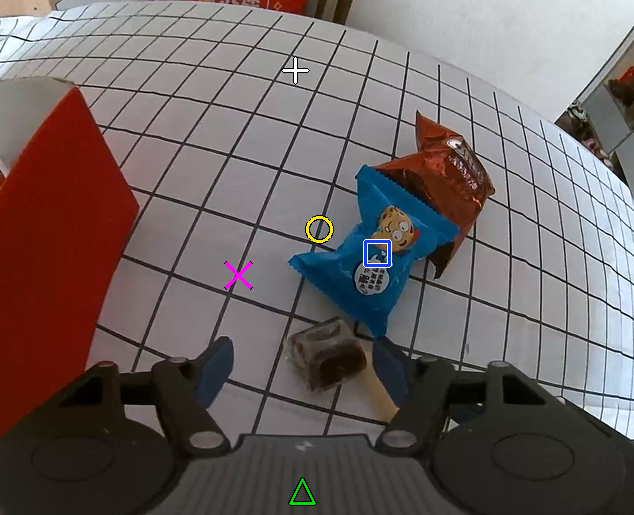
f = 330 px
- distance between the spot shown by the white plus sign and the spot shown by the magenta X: 20 cm
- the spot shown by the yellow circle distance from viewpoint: 21 cm
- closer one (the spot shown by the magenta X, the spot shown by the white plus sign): The spot shown by the magenta X
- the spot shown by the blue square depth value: 17 cm
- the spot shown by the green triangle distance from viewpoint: 5 cm
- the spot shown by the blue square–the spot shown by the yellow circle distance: 5 cm
